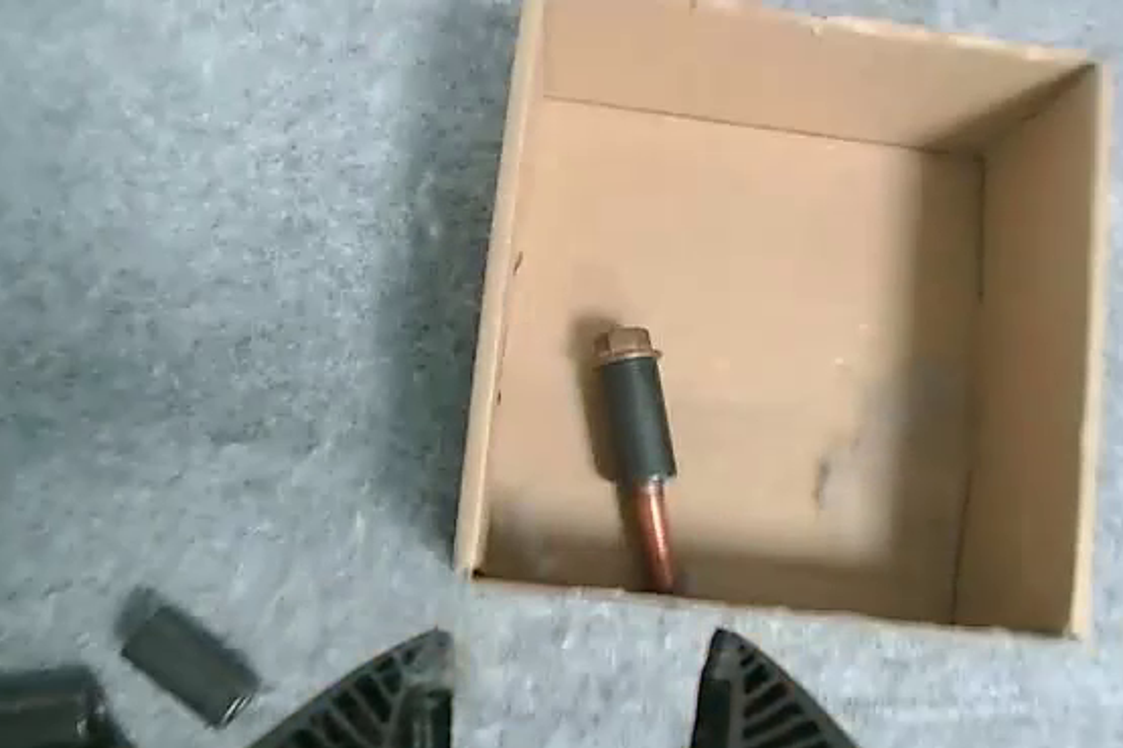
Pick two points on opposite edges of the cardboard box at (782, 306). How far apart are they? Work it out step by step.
Physical size ≈ 15.1 cm
Edge pixels: (486, 279), (1102, 337)
Apparent size = √((1102 − 486)² + (337 − 279)²) = 619 px
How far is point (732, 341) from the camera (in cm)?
27.4
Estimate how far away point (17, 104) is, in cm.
27.3
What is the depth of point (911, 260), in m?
0.280
